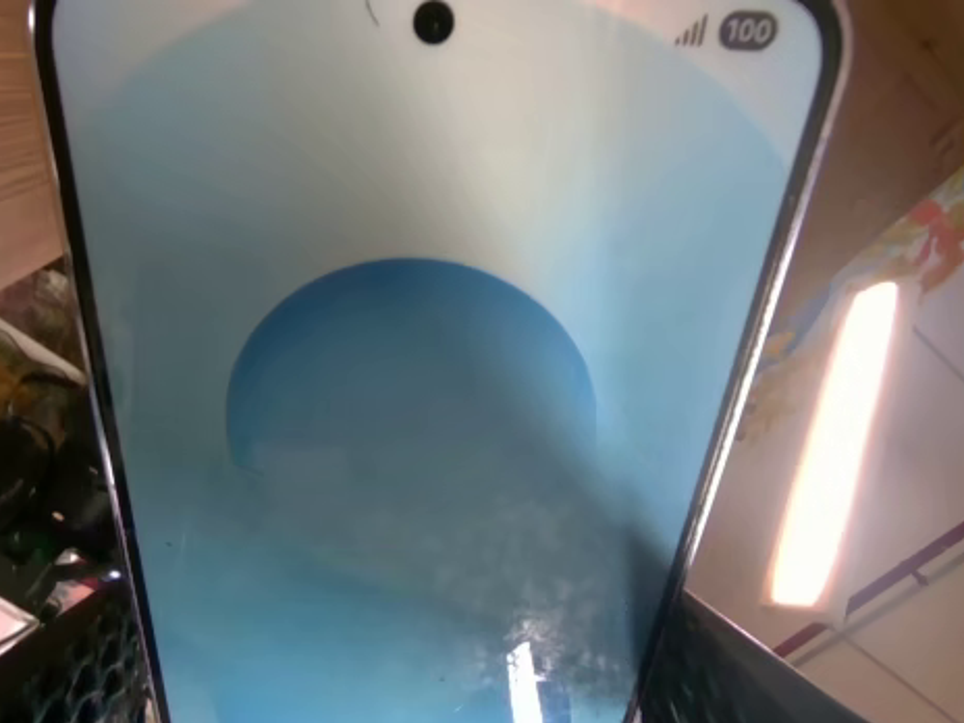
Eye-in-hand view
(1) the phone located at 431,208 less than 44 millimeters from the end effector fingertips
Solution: no
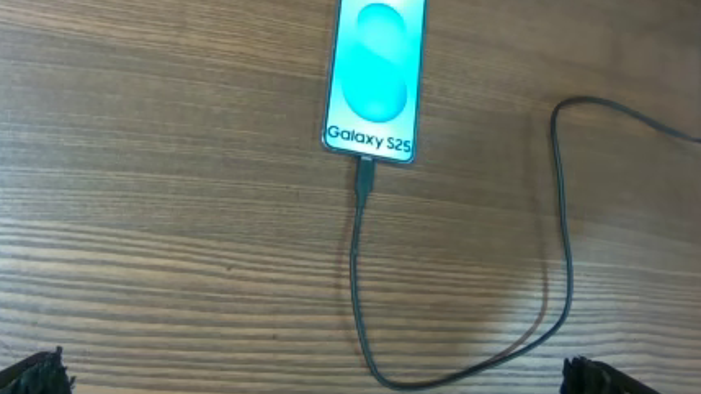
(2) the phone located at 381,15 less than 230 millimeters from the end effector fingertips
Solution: no
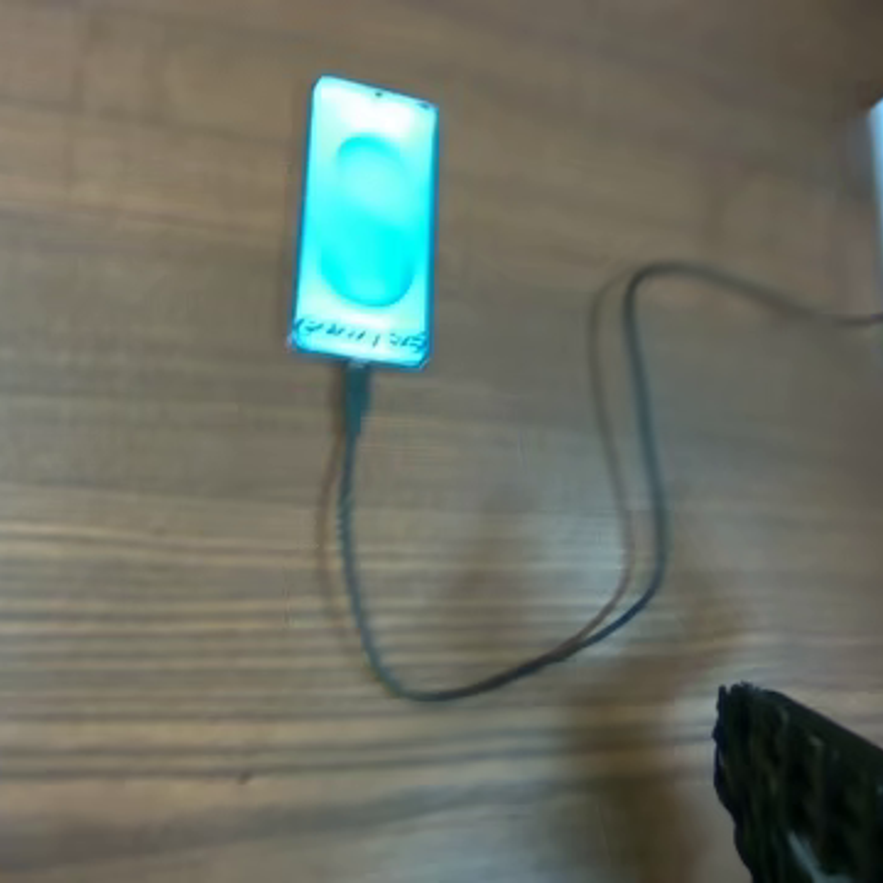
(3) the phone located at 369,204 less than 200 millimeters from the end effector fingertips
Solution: no
